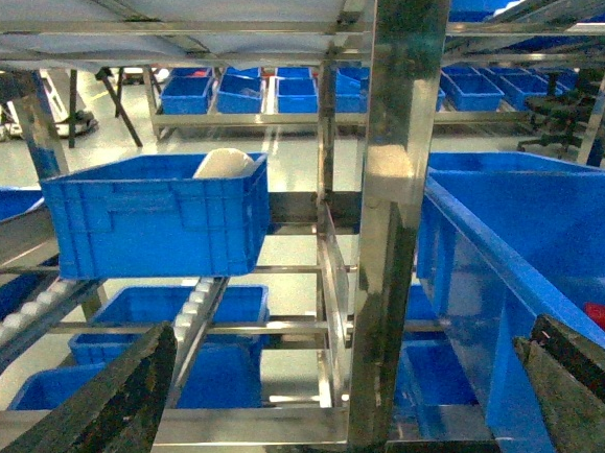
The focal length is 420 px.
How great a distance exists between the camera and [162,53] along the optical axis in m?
0.66

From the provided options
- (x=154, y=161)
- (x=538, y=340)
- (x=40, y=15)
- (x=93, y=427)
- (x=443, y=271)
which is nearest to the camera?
(x=93, y=427)

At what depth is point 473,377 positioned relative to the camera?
40.6 centimetres

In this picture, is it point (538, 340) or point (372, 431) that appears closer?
point (538, 340)

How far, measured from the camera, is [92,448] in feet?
0.22

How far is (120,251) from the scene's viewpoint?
2.210ft

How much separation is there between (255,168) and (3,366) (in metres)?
0.46

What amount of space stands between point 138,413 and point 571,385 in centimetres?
8.6

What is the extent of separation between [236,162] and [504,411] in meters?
0.74

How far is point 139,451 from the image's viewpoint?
0.271 ft

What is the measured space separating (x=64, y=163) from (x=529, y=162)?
1106 millimetres

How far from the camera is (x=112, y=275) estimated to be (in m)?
0.69

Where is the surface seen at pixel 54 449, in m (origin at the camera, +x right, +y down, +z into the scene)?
(-0.037, 0.033, 0.063)

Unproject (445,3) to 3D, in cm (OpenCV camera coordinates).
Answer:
(7.0, -10.9, 20.8)

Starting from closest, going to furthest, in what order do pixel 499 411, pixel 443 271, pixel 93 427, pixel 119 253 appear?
pixel 93 427 < pixel 499 411 < pixel 443 271 < pixel 119 253

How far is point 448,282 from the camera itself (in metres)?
0.50

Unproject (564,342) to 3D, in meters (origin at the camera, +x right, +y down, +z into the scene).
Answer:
(0.055, 0.025, 0.086)

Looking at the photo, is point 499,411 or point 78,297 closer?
point 499,411

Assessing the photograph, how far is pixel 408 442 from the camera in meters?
0.37

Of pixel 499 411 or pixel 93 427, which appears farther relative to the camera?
pixel 499 411

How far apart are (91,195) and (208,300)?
0.770ft

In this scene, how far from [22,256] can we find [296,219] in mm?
598

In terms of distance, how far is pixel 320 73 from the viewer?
0.94m
